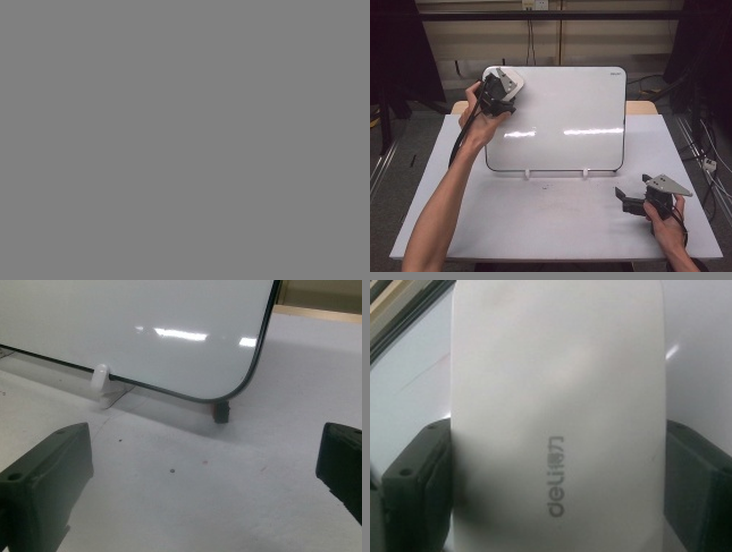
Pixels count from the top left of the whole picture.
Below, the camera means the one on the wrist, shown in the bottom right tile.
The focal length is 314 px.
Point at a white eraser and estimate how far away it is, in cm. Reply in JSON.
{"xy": [556, 425], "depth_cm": 9.1}
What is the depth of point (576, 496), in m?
0.090
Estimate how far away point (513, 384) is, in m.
0.091
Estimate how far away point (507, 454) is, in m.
0.091
